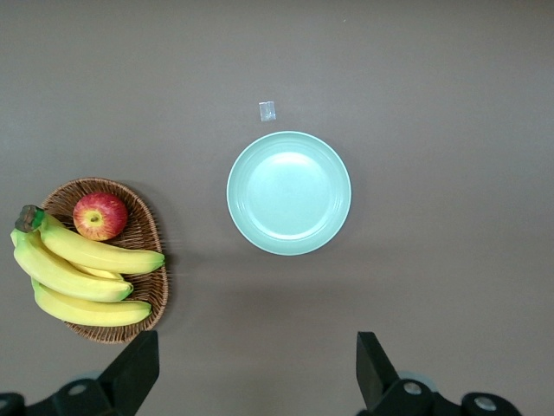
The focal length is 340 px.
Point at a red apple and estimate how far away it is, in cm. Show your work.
Location: (100, 214)
Edge pixels: (100, 191), (100, 240)
Size in pixels = 240 − 191 = 49 px
Actual size ≈ 7.2 cm
Distance = focal length × actual size ÷ size in pixels = 340 × 7.2 ÷ 49 = 50.0 cm
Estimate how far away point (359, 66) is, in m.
0.531
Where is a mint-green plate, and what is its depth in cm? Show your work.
Location: (289, 192)
Edge pixels: (245, 149), (332, 237)
Size in pixels = √((332 − 245)² + (237 − 149)²) = 124 px
Actual size ≈ 19.8 cm
Distance = focal length × actual size ÷ size in pixels = 340 × 19.8 ÷ 124 = 54.3 cm
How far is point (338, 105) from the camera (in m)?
0.539
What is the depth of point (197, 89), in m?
0.542
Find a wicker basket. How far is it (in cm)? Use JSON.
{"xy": [139, 234], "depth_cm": 54.9}
